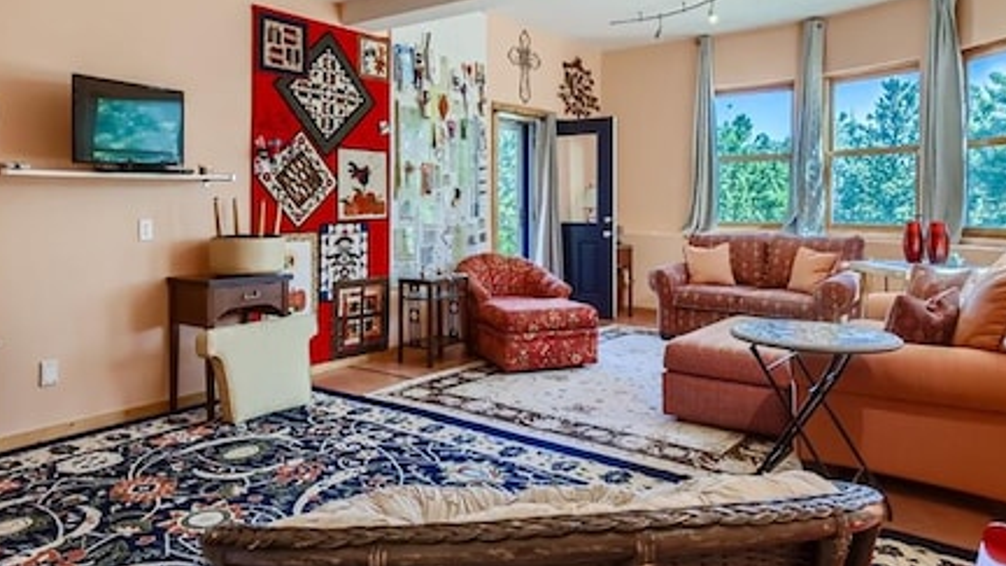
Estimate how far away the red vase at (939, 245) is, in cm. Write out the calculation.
Endpoints: (938, 220), (938, 264)
Physical size ~ 30.8 cm
Apparent size = 264 - 220 = 44 px
Focal length ~ 700 px
Depth = focal length * physical size / apparent size = 700 * 30.8 / 44 = 490.0 cm
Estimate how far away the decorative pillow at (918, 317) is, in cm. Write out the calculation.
Endpoints: (887, 317), (959, 317)
Physical size ~ 31.1 cm
Apparent size = 959 - 887 = 72 px
Depth = focal length * physical size / apparent size = 700 * 31.1 / 72 = 302.4 cm
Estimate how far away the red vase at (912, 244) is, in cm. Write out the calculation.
Endpoints: (913, 218), (913, 264)
Physical size ~ 32.0 cm
Apparent size = 264 - 218 = 46 px
Depth = focal length * physical size / apparent size = 700 * 32.0 / 46 = 487.0 cm
